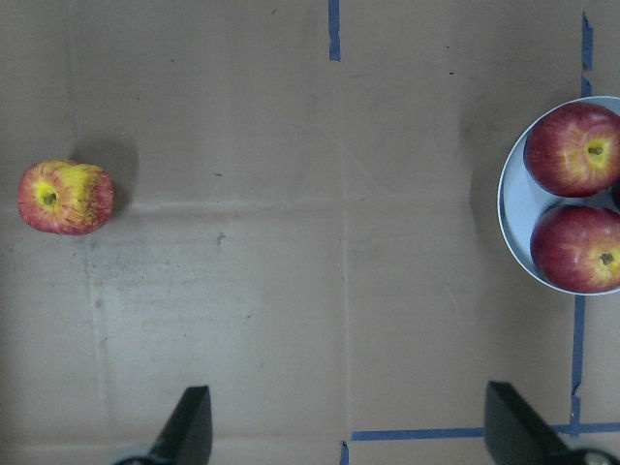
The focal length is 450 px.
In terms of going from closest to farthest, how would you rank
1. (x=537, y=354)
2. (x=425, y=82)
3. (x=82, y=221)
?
1. (x=82, y=221)
2. (x=425, y=82)
3. (x=537, y=354)

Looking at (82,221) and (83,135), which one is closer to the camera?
(82,221)

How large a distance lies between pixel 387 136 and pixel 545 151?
0.137 m

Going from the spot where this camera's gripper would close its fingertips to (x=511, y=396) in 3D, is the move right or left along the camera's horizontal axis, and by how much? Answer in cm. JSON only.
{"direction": "right", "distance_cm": 4.7}

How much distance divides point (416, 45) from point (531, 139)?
5.31 inches

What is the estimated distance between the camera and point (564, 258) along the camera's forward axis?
376 millimetres

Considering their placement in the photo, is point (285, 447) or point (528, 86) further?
point (285, 447)

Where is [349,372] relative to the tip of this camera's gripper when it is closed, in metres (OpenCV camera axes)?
(0.023, 0.083, 0.289)

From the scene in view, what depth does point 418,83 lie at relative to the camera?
419mm

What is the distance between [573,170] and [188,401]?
34.9 cm

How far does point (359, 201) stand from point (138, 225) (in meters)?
0.216

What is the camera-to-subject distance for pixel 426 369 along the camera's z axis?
448 mm

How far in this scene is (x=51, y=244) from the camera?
437 millimetres

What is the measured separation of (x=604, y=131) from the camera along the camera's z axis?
1.166 feet

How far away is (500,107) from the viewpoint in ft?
1.382

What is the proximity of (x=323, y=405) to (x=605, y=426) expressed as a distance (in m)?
0.290

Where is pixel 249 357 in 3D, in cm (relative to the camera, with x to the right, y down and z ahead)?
(-6.6, 12.8, 44.8)

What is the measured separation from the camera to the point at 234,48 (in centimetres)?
41.6

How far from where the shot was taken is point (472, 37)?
1.360 feet

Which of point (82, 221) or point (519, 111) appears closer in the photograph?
point (82, 221)

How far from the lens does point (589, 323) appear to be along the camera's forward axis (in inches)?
17.43

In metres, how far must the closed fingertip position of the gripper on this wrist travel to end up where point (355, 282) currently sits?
0.281

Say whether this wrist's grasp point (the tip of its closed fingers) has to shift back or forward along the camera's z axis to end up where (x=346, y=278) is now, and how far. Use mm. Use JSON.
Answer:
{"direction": "forward", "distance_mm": 279}

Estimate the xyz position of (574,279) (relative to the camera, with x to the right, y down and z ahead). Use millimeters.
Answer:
(218, 42, 376)

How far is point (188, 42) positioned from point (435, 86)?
9.22 inches

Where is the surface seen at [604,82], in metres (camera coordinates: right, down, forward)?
(0.271, -0.138, 0.419)

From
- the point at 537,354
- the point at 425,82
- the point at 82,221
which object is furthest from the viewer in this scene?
the point at 537,354
